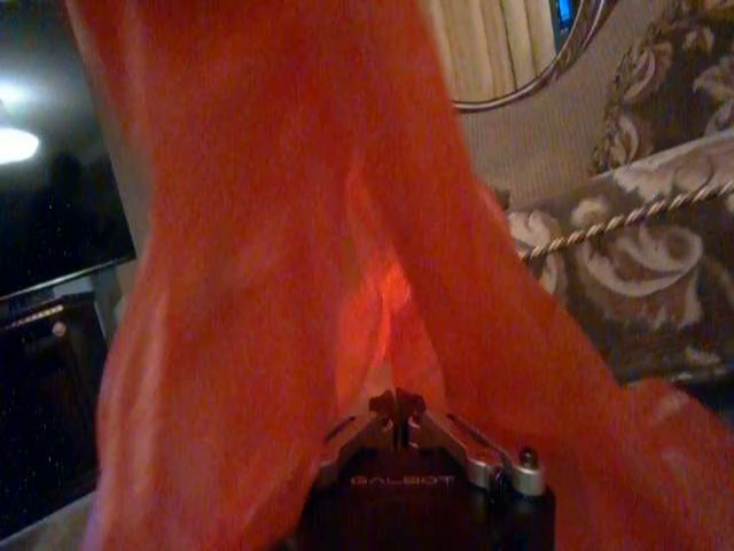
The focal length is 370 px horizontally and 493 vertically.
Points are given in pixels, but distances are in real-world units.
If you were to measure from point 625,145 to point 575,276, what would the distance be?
2.211 ft

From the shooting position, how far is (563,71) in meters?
1.315

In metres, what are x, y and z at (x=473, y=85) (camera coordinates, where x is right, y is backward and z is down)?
(0.556, -1.999, -0.798)

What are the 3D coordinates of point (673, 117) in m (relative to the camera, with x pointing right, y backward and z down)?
(0.756, -0.919, -0.309)

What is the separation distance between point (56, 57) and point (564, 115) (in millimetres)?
2050

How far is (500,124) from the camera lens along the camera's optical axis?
4.516 ft

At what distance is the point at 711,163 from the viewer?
472mm

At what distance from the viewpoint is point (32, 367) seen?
1.510 m

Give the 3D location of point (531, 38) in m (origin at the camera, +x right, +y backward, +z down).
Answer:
(0.802, -1.835, -0.910)

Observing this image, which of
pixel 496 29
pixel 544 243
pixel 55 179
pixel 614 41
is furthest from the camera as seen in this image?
pixel 496 29

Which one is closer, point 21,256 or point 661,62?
point 661,62

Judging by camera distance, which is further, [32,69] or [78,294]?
[78,294]

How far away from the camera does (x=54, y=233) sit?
1.707m

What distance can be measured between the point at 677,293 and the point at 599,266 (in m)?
0.088

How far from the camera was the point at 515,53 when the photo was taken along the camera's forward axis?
1879 mm

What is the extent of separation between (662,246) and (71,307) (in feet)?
6.812

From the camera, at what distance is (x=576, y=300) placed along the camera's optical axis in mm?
510

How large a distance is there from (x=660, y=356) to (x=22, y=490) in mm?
2192

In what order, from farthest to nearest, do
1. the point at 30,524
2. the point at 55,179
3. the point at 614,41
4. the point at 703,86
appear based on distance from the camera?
the point at 55,179 → the point at 30,524 → the point at 614,41 → the point at 703,86

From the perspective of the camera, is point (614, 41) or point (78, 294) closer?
point (614, 41)

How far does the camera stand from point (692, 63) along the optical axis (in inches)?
36.06

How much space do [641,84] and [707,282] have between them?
0.731 metres

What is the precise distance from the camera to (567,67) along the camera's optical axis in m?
1.313
